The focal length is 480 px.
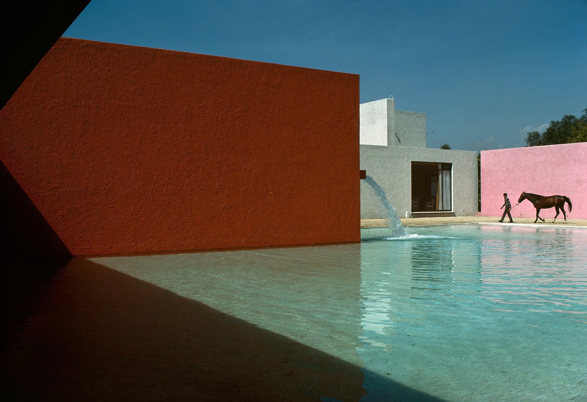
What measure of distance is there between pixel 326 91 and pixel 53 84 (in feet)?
17.5

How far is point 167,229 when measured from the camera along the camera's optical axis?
8.94 meters

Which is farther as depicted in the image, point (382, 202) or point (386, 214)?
point (386, 214)

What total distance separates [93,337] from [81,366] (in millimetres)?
609

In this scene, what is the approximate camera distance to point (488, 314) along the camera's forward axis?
13.6 feet

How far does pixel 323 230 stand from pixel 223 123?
311cm

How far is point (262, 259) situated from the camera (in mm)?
7906

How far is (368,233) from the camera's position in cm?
1399

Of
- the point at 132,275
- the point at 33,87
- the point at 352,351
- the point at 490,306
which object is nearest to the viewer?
the point at 352,351

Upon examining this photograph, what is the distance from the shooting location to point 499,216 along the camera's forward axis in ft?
72.5

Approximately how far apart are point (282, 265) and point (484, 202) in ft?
61.2

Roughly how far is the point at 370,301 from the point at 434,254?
4268 millimetres

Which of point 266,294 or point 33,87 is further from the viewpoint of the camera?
point 33,87

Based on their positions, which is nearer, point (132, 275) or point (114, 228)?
point (132, 275)

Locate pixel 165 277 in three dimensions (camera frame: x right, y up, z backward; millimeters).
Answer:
(-1652, -987, -6172)

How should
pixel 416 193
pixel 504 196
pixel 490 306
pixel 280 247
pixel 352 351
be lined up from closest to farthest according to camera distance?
pixel 352 351 → pixel 490 306 → pixel 280 247 → pixel 504 196 → pixel 416 193

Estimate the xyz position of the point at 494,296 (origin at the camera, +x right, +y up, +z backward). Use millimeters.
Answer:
(2034, -968, -4840)

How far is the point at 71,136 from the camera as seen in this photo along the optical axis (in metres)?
8.33

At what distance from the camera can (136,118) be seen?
28.8ft

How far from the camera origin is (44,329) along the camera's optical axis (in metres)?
3.74

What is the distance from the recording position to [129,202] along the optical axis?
28.5 ft

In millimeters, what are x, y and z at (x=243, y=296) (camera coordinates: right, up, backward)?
(-515, -986, -4930)

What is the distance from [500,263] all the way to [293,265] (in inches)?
123
